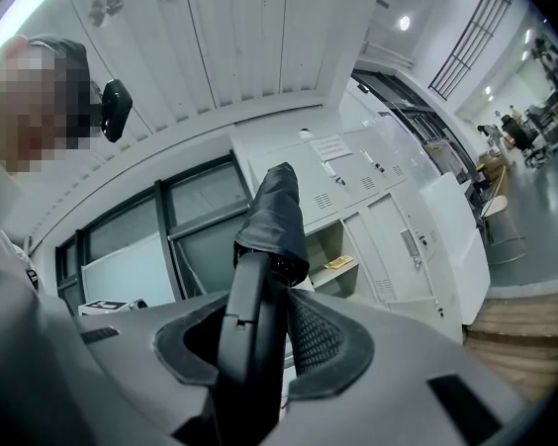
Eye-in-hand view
(1) How far off is pixel (176,97) from whoever took this picture?
A) 0.45 m B) 0.96 m
Solution: B
(2) How much greater is the camera distance to pixel (181,266) than to pixel (260,162)?
A) 0.53 m B) 0.30 m
Solution: A
(3) Along the viewing direction, how far away is pixel (158,151)?
A) 1.17 m B) 2.53 m C) 0.25 m D) 0.54 m
Solution: A
(4) Determine the distance from pixel (274,130) to pixel (176,97).
A) 1.05 m B) 0.74 m C) 0.36 m D) 0.52 m
Solution: A
